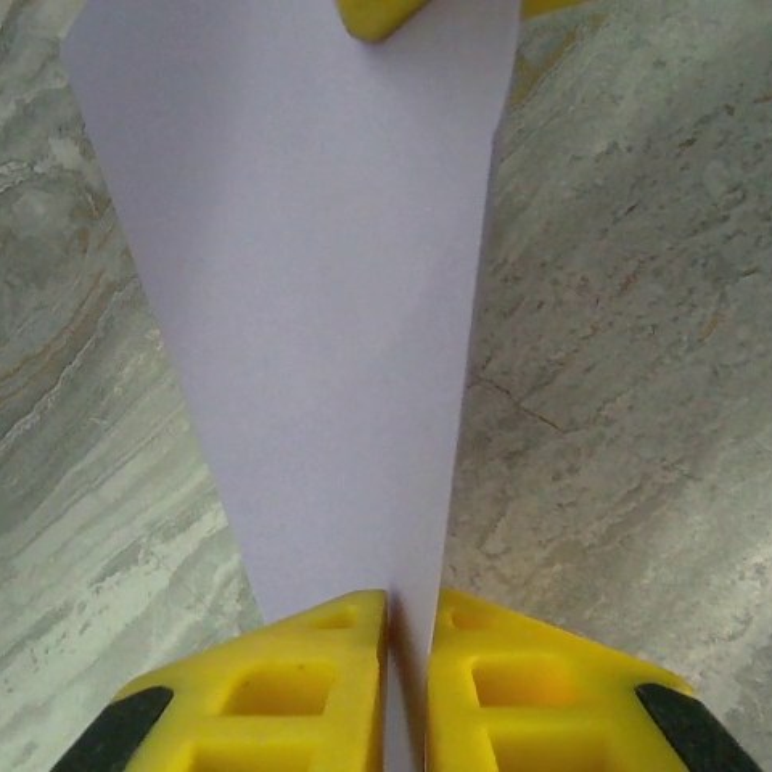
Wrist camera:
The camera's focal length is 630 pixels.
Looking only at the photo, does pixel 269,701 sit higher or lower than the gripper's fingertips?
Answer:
lower
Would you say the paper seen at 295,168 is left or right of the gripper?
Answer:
left
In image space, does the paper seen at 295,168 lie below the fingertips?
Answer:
no
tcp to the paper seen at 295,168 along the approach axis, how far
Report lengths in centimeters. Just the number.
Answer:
6.3
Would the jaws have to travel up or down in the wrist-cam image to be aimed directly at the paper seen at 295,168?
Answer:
up
